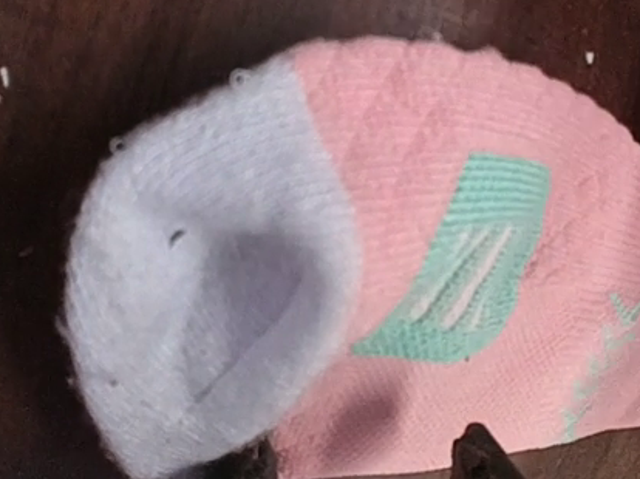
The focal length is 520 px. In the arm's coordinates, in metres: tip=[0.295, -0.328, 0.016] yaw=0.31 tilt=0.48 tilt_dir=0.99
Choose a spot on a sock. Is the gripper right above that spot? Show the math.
Sock: at (387, 244)
Where the gripper would land: (359, 442)
Error right in the image ≈ 0.000 m
Error up in the image ≈ 0.044 m
Image right, in the arm's axes = (cos(yaw), sin(yaw)) = (cos(0.31), sin(0.31)) = (0.952, 0.305)
Image up, in the arm's axes = (-sin(yaw), cos(yaw)) = (-0.305, 0.952)
Move = error right × image right + error up × image up = 0.000 × (0.952, 0.305) + 0.044 × (-0.305, 0.952) = (-0.013, 0.042) m
New position = tip + move = (0.295, -0.328) + (-0.013, 0.042) = (0.282, -0.286) m
Length of the move = √((-0.013)² + 0.042²) = 0.044 m
Lined up (within 0.02 m)? 0.044 ≥ 0.02, so no
